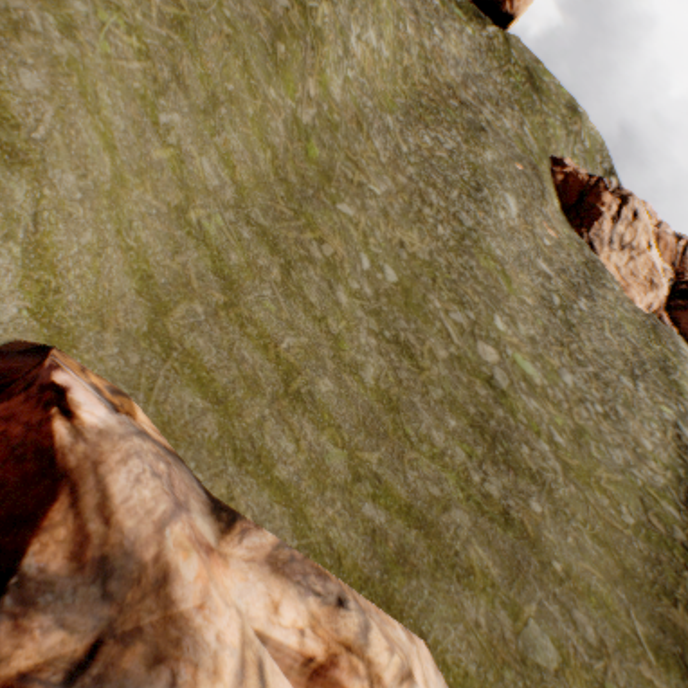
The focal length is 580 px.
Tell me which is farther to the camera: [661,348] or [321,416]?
[661,348]

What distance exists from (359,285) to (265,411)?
9234 millimetres

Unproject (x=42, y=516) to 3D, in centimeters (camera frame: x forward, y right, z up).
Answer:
(688, -368, -209)

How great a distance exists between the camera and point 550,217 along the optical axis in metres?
46.8

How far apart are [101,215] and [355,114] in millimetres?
20799

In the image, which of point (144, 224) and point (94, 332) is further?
point (144, 224)

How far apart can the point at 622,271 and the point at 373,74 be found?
28.6 meters

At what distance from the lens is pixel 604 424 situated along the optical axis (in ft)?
93.9

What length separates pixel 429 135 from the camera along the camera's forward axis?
124ft

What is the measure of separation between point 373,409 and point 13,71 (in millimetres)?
13103

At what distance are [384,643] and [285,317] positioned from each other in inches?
422

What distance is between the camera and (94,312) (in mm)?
12521

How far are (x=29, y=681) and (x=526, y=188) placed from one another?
4579 cm

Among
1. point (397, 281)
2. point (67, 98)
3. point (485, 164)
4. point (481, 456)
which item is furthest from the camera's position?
point (485, 164)

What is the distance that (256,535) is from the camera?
385 inches

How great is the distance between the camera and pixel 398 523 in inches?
620

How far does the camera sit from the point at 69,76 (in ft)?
44.5

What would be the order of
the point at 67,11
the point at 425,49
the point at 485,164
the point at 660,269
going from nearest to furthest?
1. the point at 67,11
2. the point at 485,164
3. the point at 425,49
4. the point at 660,269

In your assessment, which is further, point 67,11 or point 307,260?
point 307,260

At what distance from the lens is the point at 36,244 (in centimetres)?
1143

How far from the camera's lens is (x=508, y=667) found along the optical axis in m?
14.3

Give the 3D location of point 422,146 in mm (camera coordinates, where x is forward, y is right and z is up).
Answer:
(36071, 4823, 12323)

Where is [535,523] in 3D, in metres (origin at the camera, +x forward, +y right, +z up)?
(19.41, 6.30, -5.91)
